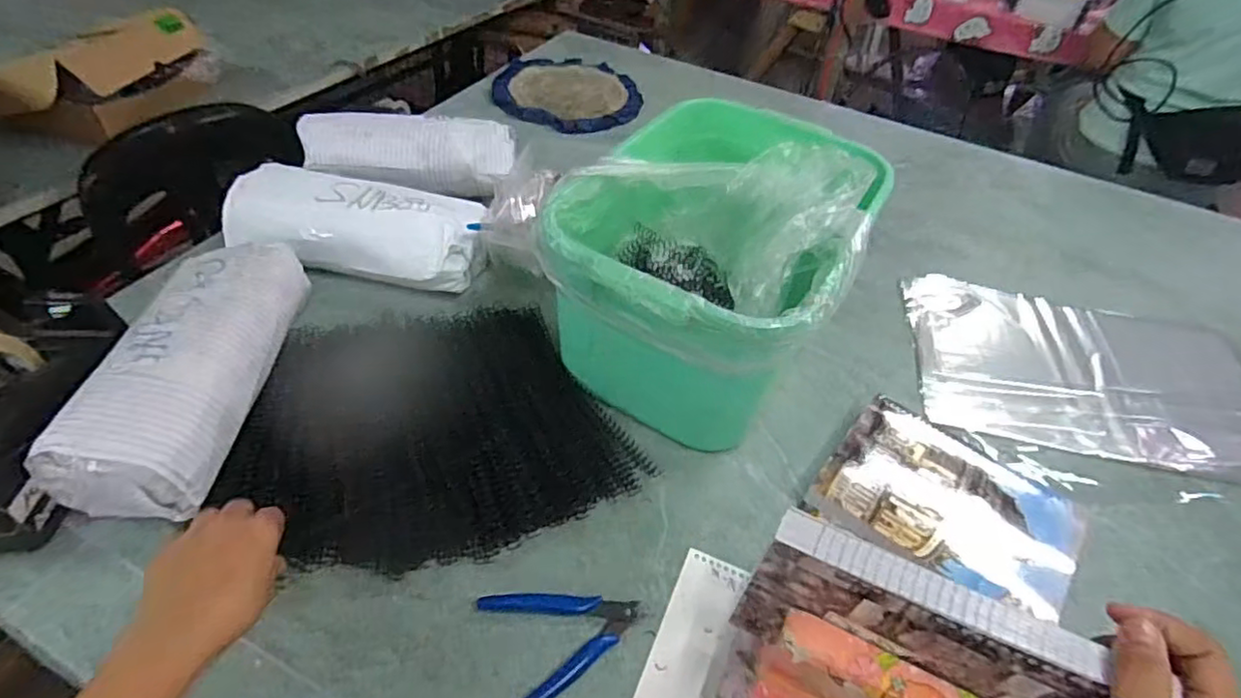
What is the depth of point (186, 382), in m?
0.50
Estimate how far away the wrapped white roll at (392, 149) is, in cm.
78.5
